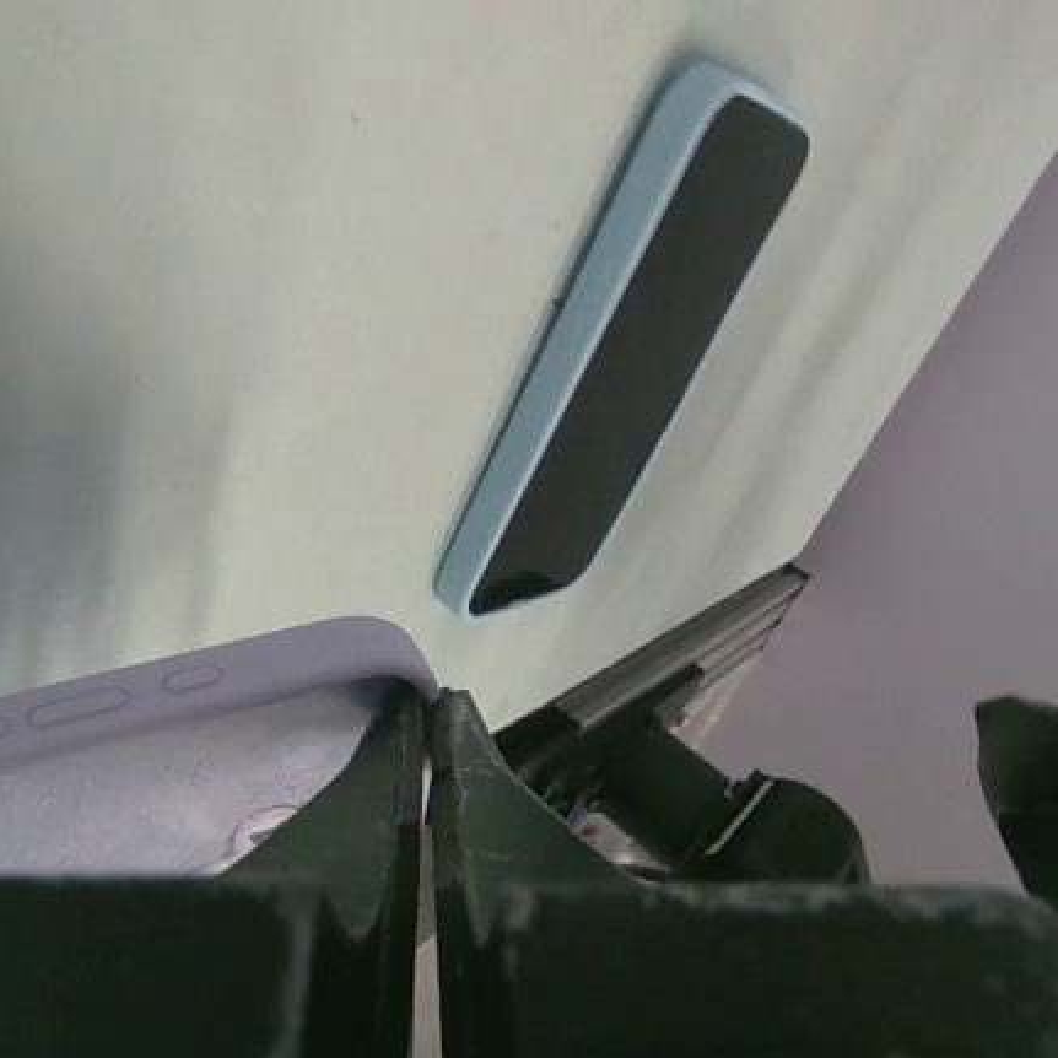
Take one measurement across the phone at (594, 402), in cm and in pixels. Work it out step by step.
True span ≈ 14.9 cm
Edges: (490, 613), (754, 84)
Span in pixels = √((754 − 490)² + (613 − 84)²) = 591 px
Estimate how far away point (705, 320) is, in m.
0.272
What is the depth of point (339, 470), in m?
0.203
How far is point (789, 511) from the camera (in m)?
0.588
